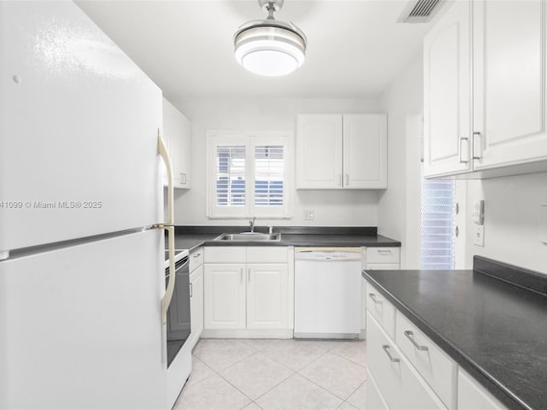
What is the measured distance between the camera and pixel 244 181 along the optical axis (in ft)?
10.3

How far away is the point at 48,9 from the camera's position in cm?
61

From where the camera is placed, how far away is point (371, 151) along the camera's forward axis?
109 inches

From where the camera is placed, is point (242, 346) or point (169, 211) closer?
point (169, 211)

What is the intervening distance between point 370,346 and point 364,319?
3.95 feet

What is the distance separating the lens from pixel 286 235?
303 cm

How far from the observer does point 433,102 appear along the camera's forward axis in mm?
1305

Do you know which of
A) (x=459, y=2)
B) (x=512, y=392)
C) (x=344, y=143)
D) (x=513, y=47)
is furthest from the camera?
(x=344, y=143)

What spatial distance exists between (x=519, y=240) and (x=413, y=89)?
60.5 inches

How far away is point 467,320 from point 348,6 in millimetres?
1728

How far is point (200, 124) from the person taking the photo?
316 centimetres

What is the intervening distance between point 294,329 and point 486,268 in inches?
65.6

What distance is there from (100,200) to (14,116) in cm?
29

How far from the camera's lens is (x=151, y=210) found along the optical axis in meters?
1.09

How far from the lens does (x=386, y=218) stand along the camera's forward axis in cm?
277

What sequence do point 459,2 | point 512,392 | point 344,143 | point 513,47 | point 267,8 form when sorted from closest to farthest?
point 512,392 → point 513,47 → point 459,2 → point 267,8 → point 344,143

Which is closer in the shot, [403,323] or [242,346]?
[403,323]

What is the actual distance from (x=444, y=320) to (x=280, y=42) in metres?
1.52

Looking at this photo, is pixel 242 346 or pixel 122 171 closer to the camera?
pixel 122 171

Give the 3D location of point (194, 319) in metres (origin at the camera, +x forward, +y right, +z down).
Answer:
(2.26, -0.63, 0.92)

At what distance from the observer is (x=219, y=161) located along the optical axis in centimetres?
315

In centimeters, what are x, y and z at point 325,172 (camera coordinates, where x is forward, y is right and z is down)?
(281, 55, -33)

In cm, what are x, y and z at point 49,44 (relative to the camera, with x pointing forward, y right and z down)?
(61, -47, -34)
